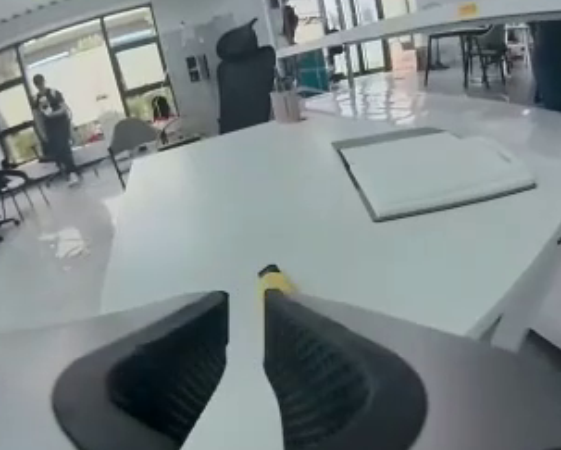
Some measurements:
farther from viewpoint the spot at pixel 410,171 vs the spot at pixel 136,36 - the spot at pixel 136,36
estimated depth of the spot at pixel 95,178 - 383 centimetres
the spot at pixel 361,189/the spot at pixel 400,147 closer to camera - the spot at pixel 361,189
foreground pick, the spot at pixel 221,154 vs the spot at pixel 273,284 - the spot at pixel 273,284
